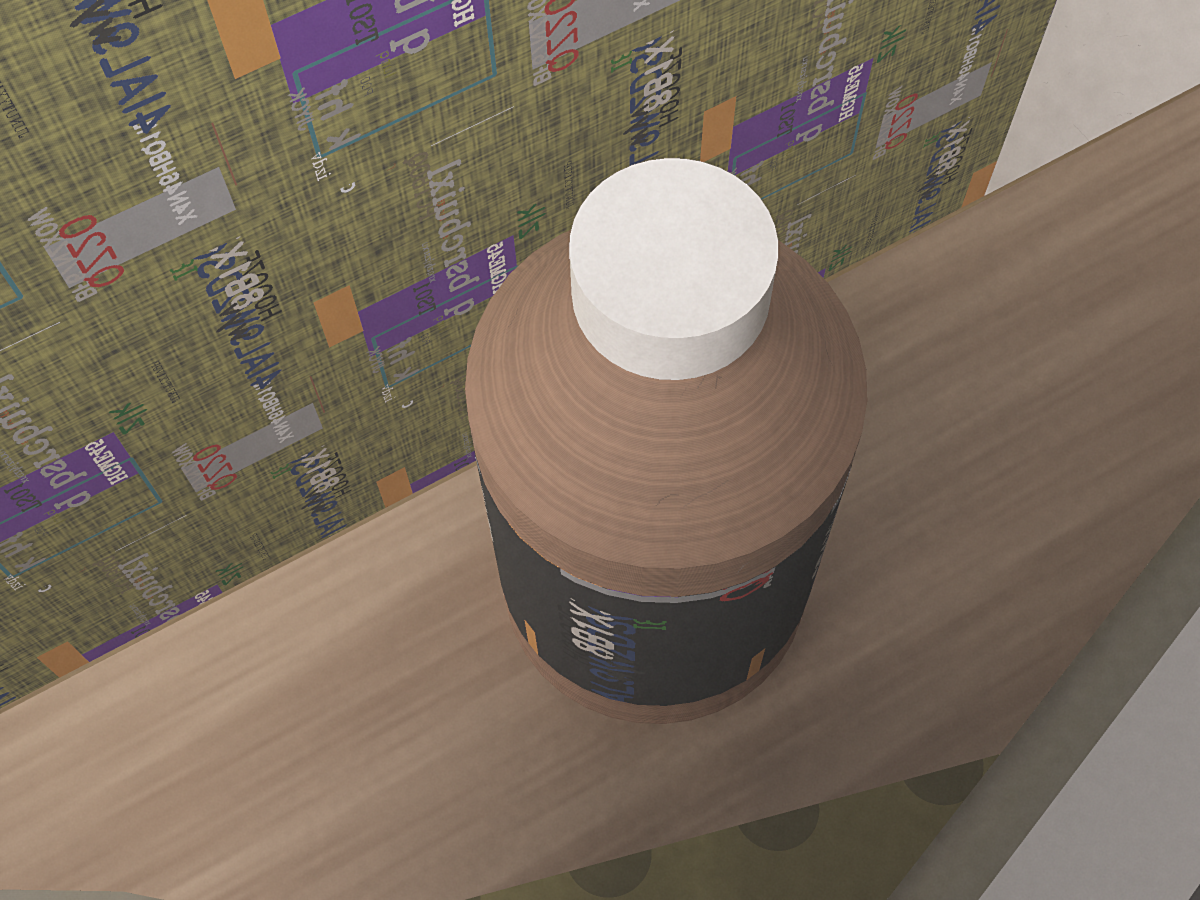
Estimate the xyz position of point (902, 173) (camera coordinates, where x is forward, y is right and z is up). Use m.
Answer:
(0.762, 0.143, 0.130)

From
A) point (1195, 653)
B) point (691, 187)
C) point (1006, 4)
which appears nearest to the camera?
point (1195, 653)

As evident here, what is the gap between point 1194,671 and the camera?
12.2cm

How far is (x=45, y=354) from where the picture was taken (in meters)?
0.53

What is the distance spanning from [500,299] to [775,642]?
96 mm

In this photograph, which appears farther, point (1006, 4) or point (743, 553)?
point (1006, 4)

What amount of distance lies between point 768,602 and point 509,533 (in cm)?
4.9

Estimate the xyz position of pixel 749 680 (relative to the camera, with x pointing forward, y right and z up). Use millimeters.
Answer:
(336, 31, -48)

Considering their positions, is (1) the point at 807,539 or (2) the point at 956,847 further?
(1) the point at 807,539

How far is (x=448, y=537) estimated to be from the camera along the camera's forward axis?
36.3cm

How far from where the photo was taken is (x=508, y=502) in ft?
0.87

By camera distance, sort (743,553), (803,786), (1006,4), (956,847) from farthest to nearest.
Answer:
(1006,4), (803,786), (743,553), (956,847)

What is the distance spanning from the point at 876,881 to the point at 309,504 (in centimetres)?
44.0

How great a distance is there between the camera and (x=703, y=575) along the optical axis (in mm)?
261

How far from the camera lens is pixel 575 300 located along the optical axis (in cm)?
23.7

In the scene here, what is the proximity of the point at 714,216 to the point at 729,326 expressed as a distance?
0.02m

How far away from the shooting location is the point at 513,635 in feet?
1.16

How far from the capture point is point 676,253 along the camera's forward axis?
0.23 meters

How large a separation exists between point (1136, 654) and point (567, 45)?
420 mm

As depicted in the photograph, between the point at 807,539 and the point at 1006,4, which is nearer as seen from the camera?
the point at 807,539

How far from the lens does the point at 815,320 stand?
0.855 feet

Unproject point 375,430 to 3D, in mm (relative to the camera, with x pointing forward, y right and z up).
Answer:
(697, -97, 8)
